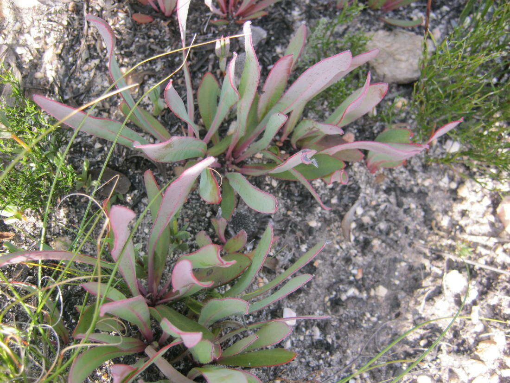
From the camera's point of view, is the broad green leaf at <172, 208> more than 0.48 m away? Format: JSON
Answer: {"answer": false}
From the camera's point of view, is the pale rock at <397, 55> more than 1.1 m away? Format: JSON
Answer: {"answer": false}
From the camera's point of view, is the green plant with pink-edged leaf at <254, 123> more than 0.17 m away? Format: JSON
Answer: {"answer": true}
